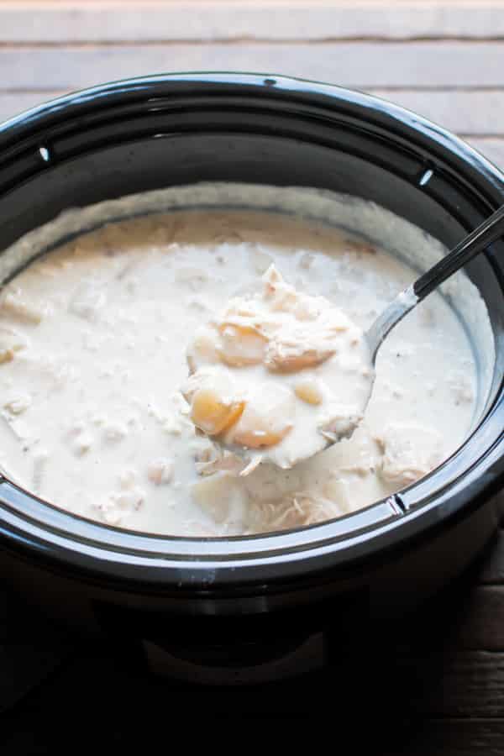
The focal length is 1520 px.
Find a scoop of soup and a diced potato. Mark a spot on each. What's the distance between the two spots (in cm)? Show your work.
Scoop of soup: pixel (279, 374), depth ≈ 73.7 cm
Diced potato: pixel (265, 417), depth ≈ 72.1 cm
Difference in the image plane ≈ 2.2 cm
Depth difference = 73.7 - 72.1 = 1.6 cm
Straight-line distance = √(difference in the image plane² + depth difference²) = √(2.2² + 1.6²) = 2.7 cm
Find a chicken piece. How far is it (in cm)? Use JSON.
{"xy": [294, 355], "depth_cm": 73.2}
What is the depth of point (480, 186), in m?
0.774
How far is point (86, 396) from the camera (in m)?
0.808
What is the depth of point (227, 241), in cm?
90.0
